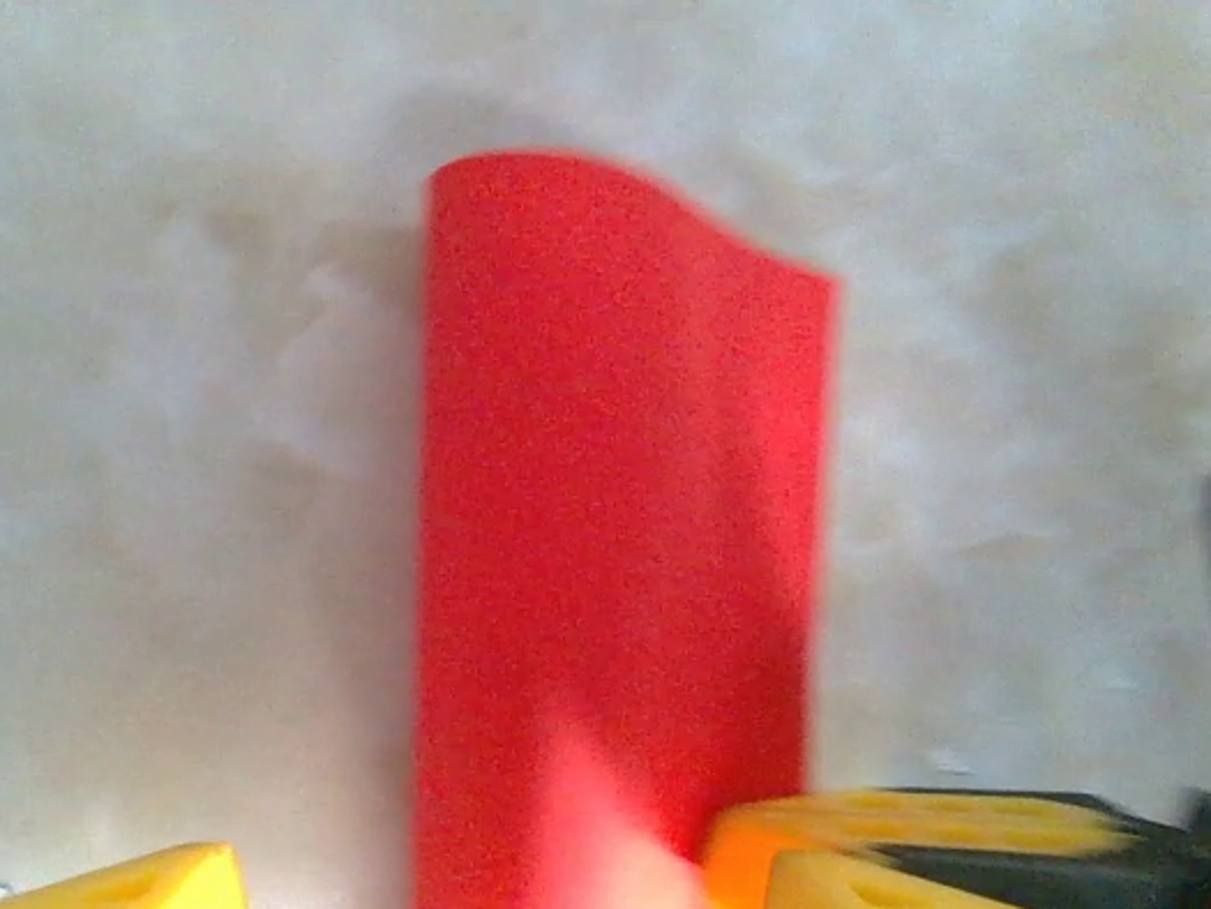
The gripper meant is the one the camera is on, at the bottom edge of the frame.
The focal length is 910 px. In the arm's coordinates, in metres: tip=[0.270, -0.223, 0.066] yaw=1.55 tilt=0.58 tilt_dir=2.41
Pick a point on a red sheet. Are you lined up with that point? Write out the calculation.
Red sheet: at (628, 363)
Going straight down, the gripper lands at: (365, 765)
Offset right in the picture ≈ 0.045 m
Offset up in the picture ≈ 0.067 m
Picture right, in the arm's axes = (cos(yaw), sin(yaw)) = (cos(1.55), sin(1.55)) = (0.021, 1.000)
Picture up, in the arm's axes = (-sin(yaw), cos(yaw)) = (-1.000, 0.021)
Move = offset right × picture right + offset up × picture up = 0.045 × (0.021, 1.000) + 0.067 × (-1.000, 0.021) = (-0.066, 0.046) m
New position = tip + move = (0.270, -0.223) + (-0.066, 0.046) = (0.204, -0.177) m
Length of the move = √((-0.066)² + 0.046²) = 0.080 m
Lined up (within 0.02 m)? 0.080 ≥ 0.02, so no
